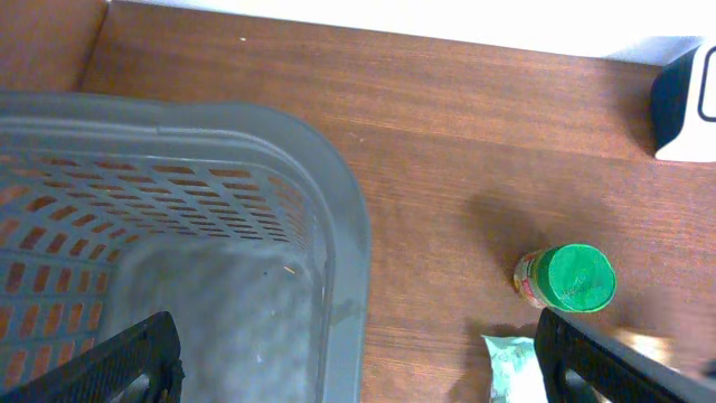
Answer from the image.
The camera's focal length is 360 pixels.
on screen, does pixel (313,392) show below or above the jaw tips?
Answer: Below.
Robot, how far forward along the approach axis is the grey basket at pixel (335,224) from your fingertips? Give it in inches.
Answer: 2.9 inches.
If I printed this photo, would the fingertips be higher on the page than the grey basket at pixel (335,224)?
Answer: No.
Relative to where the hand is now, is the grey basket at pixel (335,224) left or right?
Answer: Left.
